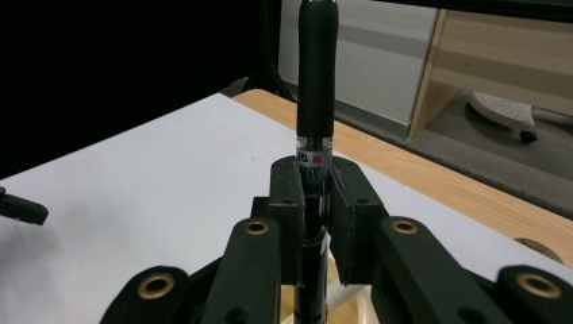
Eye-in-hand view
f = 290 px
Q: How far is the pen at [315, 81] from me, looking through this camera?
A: about 8.6 cm
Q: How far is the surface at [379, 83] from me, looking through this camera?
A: about 146.1 cm
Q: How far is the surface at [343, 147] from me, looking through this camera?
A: about 47.4 cm
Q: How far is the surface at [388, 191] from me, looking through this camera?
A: about 36.5 cm
